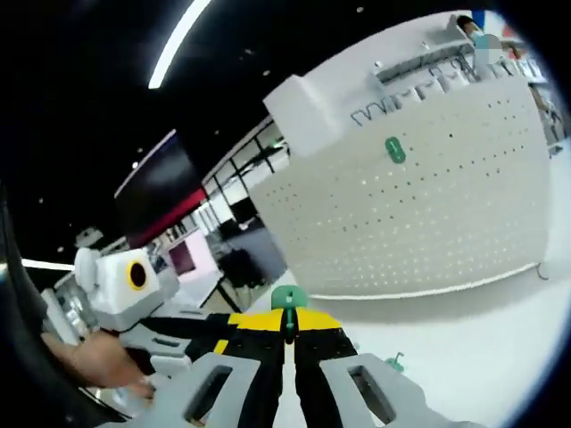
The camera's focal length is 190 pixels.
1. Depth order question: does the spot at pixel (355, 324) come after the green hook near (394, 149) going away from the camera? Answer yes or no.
yes
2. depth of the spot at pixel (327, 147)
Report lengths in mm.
Around 322mm.
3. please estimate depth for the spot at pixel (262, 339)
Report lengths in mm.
About 71mm from the camera.
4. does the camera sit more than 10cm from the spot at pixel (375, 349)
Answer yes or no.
yes
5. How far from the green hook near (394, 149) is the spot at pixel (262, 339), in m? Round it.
About 0.31m.
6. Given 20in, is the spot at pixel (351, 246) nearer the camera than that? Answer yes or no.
yes
